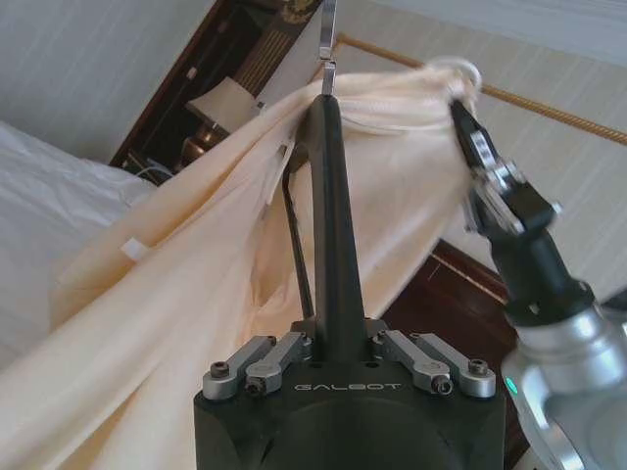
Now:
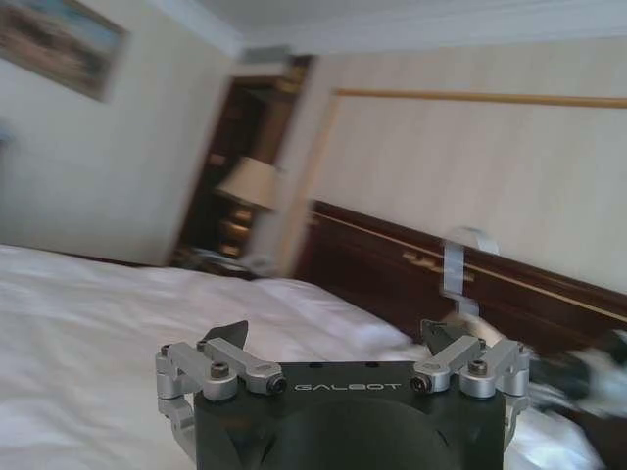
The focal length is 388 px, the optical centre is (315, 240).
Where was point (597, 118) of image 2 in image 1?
[585, 143]
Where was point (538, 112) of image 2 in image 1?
[534, 121]
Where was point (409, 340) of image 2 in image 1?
hidden
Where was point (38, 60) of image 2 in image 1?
out of view
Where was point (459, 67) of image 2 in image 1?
[474, 52]
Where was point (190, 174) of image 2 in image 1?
[160, 80]
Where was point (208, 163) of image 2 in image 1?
[184, 74]
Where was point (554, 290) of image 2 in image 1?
[497, 293]
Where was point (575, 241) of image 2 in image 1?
hidden
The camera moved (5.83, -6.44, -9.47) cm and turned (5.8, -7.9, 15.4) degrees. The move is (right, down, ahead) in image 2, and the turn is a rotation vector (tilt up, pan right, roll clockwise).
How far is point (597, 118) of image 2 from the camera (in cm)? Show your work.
Same point in image 1: (585, 143)
Lens distortion: small
Without the rotation = (585, 143) rotated by (-5.8, 7.9, -15.4) degrees = (628, 95)
Parallax in x = 628 − 597 = 31 px
Pixels from centre = 628 − 315 = 313 px
Depth = (focal length × move right − pixels from centre × move ahead) ÷ parallax = (388 × 5.83 − 313 × (-9.47)) ÷ 31 = (2262.04 − (-2964.11)) ÷ 31 = 5226.15 ÷ 31 = 168.6 cm
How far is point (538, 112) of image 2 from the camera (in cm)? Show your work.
Same point in image 1: (534, 121)
Lens distortion: small
Without the rotation = (534, 121) rotated by (-5.8, 7.9, -15.4) degrees = (563, 91)
Parallax in x = 563 − 538 = 25 px
Pixels from centre = 563 − 315 = 248 px
Depth = (focal length × move right − pixels from centre × move ahead) ÷ parallax = (388 × 5.83 − 248 × (-9.47)) ÷ 25 = (2262.04 − (-2348.56)) ÷ 25 = 4610.6 ÷ 25 = 184.4 cm
